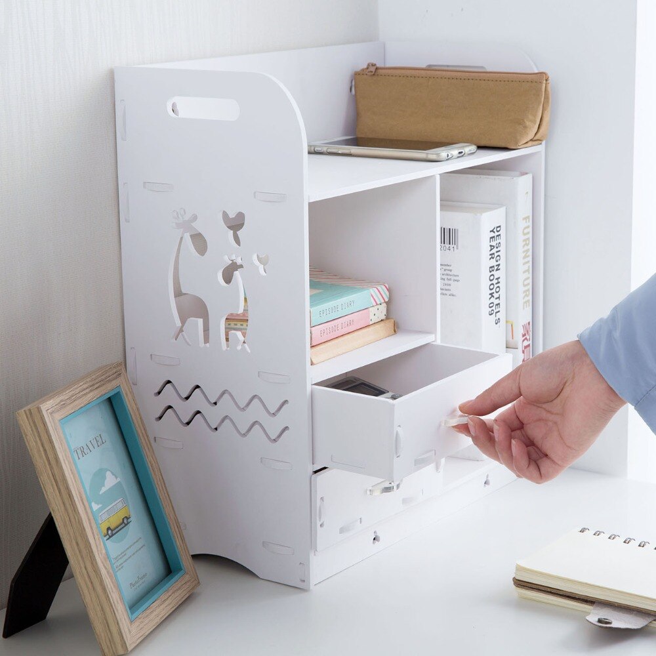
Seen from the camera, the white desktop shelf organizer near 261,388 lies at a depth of 1.3 m.
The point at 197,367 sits 1.4 m from the camera.
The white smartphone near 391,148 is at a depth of 1.5 m.
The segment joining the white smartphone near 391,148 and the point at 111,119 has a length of 0.3 m.
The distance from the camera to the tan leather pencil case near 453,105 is 1.6 m.
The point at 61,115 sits 1.3 m from the camera.
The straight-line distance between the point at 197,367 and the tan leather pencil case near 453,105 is 0.4 m.
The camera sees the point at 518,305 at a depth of 1.6 m.
